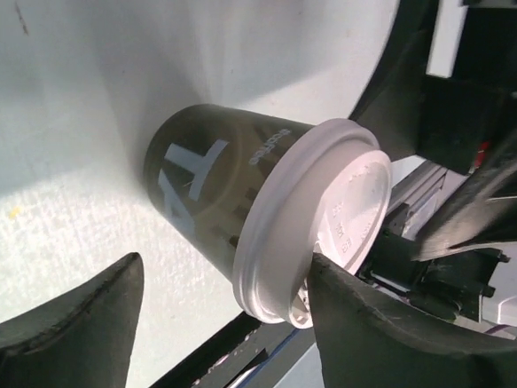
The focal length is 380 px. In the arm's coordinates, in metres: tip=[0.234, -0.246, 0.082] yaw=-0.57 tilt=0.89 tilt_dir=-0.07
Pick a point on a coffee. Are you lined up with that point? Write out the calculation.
Coffee: at (205, 173)
Going straight down, the gripper lands at: (224, 260)
Error right in the image ≈ 0.012 m (as if seen from straight overhead; perspective puts the point's pixel left of the landing spot)
Error up in the image ≈ 0.026 m
Image right, in the arm's axes = (cos(yaw), sin(yaw)) = (cos(-0.57), sin(-0.57)) = (0.842, -0.540)
Image up, in the arm's axes = (-sin(yaw), cos(yaw)) = (0.540, 0.842)
Move = error right * image right + error up * image up = 0.012 * (0.842, -0.540) + 0.026 * (0.540, 0.842) = (0.024, 0.015) m
Target = tip + move = (0.234, -0.246) + (0.024, 0.015) = (0.258, -0.231) m
Length of the move = sqrt(0.024^2 + 0.015^2) = 0.028 m
Lined up (within 0.02 m)? 0.028 >= 0.02, so no
